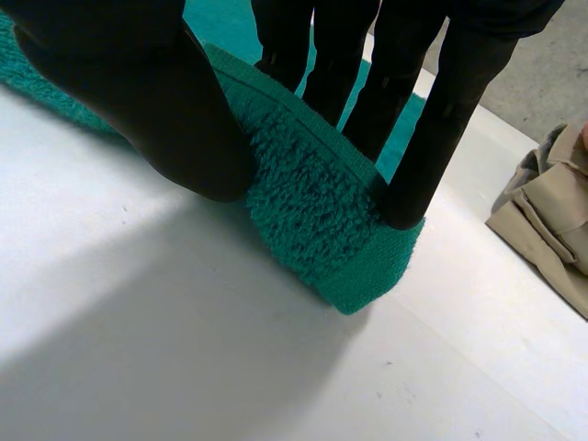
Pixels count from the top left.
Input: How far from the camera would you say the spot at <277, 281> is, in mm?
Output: 142 mm
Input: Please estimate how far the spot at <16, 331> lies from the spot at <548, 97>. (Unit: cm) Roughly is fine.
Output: 67 cm
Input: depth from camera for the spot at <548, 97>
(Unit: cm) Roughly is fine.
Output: 54 cm
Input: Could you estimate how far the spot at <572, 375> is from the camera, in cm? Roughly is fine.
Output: 18 cm
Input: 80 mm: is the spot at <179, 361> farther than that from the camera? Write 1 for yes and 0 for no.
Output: 1
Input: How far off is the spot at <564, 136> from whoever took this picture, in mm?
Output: 308 mm
